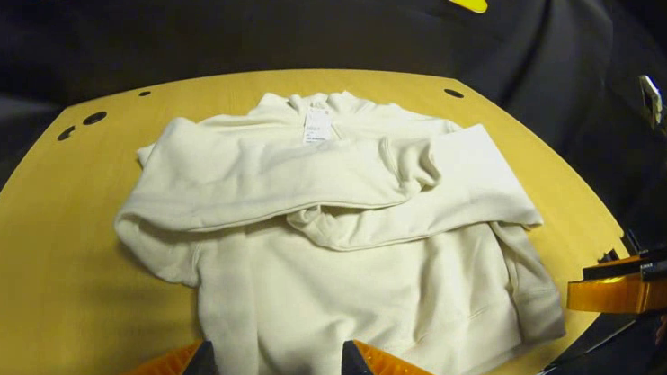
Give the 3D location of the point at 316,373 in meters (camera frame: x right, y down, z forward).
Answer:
(-0.005, 0.142, 0.157)

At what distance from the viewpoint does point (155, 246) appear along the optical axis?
0.21 meters

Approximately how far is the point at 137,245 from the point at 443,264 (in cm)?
27.6

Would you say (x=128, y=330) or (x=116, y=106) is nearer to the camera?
(x=128, y=330)

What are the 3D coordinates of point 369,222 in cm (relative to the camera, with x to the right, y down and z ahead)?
(3.5, 3.7, 27.1)

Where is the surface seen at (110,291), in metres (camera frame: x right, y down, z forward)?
(-0.197, 0.102, 0.184)

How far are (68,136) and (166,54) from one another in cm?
28.5

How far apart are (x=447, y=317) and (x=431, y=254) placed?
2.86 inches

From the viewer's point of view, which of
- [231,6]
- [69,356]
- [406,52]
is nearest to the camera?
[69,356]

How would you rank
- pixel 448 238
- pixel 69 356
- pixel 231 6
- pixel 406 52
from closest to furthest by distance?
1. pixel 69 356
2. pixel 448 238
3. pixel 231 6
4. pixel 406 52

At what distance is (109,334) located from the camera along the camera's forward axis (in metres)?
0.15

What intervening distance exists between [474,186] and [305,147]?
22.8 centimetres

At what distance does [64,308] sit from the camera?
15.5 centimetres

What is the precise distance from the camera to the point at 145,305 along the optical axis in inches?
7.22

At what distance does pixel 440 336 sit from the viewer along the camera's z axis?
188 mm

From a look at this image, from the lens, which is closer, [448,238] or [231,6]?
[448,238]

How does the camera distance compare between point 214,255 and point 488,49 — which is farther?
point 488,49

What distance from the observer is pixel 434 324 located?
0.643 ft

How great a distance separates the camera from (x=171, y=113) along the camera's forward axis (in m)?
0.45

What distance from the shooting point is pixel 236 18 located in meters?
0.47

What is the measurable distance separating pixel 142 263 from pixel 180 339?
0.284ft

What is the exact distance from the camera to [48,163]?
31.8 cm

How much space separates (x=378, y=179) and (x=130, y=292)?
10.84 inches
